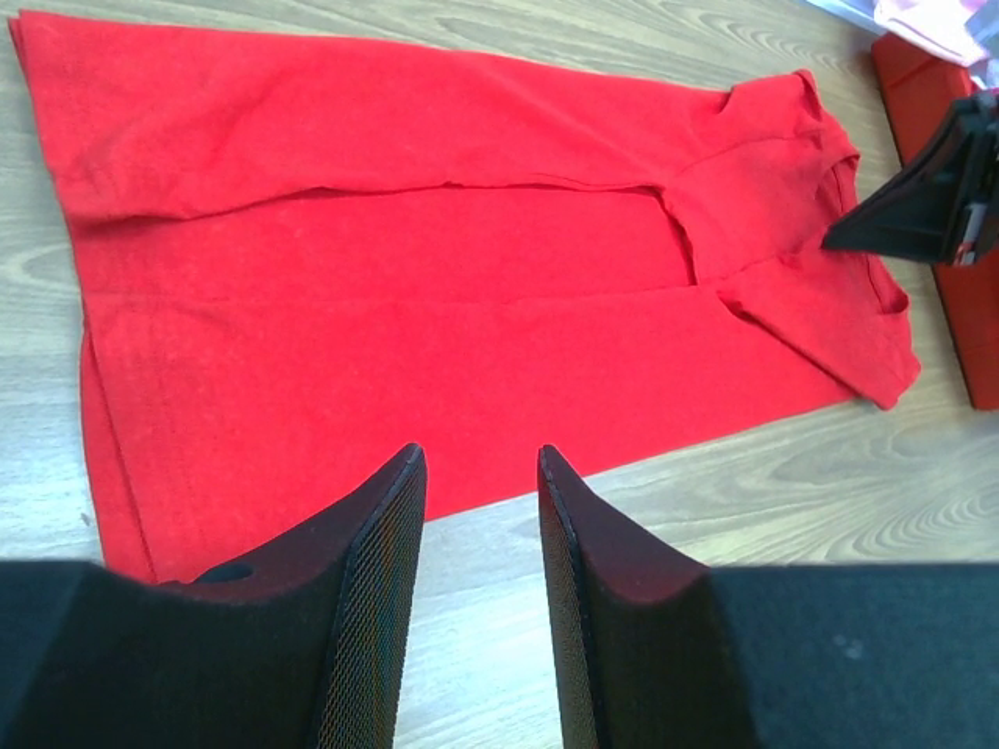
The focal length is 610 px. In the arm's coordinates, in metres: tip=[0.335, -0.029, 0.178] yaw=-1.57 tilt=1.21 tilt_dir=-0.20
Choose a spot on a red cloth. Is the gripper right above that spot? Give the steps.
Red cloth: pixel (355, 248)
Spot straight below the gripper: (330, 507)
Gap right in the image ≈ 0.002 m
Gap up in the image ≈ 0.133 m
Image right, in the arm's axes = (cos(yaw), sin(yaw)) = (cos(-1.57), sin(-1.57)) = (0.001, -1.000)
Image up, in the arm's axes = (-sin(yaw), cos(yaw)) = (1.000, 0.001)
Move = gap right × image right + gap up × image up = 0.002 × (0.001, -1.000) + 0.133 × (1.000, 0.001) = (0.133, -0.002) m
Goal = tip + move = (0.335, -0.029) + (0.133, -0.002) = (0.468, -0.031) m
Length of the move = √(0.133² + (-0.002)²) = 0.133 m
Lined up (within 0.02 m)? 0.133 ≥ 0.02, so no
